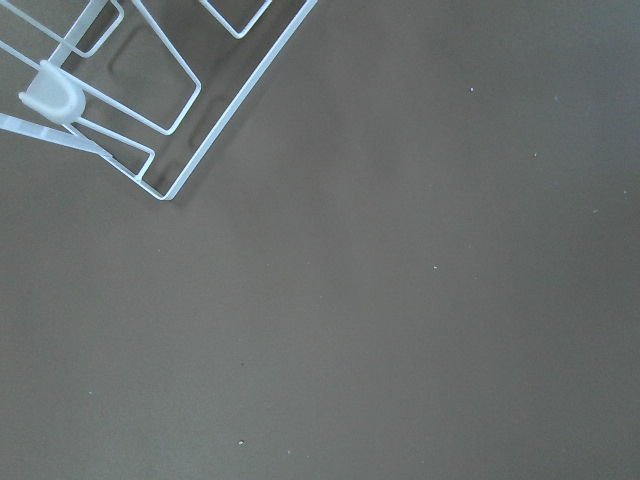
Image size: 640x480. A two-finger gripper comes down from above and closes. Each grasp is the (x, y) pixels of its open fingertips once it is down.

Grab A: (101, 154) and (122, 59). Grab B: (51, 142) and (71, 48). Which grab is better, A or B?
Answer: B

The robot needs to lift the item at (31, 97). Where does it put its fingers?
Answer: [[46, 131], [85, 63]]

